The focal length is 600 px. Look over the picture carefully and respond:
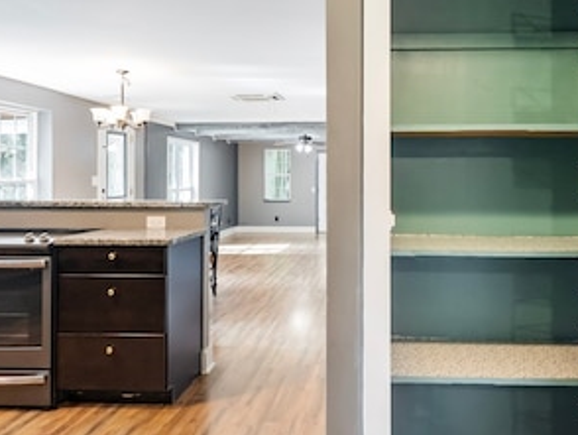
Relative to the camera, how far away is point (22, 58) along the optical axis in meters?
5.58

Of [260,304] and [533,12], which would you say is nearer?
[533,12]

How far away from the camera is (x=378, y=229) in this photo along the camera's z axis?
1.52 m

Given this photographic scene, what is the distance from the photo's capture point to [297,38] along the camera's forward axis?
4.62m

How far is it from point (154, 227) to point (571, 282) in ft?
8.80

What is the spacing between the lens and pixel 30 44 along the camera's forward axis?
503 centimetres

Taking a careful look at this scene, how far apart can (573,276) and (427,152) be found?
69cm

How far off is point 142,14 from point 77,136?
15.0 feet

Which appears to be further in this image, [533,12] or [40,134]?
[40,134]

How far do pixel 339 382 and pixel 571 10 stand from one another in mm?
1553

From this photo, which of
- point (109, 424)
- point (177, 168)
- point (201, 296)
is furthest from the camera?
point (177, 168)

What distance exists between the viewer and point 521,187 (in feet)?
6.97

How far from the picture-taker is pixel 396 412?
2.33m

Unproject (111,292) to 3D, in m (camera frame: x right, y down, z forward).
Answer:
(-0.97, 0.40, 3.50)

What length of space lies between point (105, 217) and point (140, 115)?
202 cm

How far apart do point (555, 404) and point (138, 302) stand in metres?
2.24

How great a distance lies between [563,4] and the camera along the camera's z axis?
205 centimetres

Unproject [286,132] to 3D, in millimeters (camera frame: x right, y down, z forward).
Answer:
(-19, -1653, 11487)

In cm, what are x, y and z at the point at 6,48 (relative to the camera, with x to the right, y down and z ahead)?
(-233, -143, 518)

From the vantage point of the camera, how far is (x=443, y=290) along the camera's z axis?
2185 millimetres

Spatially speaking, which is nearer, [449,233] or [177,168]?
[449,233]

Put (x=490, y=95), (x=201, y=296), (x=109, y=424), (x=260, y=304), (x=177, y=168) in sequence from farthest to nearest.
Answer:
(x=177, y=168) > (x=260, y=304) > (x=201, y=296) > (x=109, y=424) > (x=490, y=95)

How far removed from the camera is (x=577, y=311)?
82.7 inches
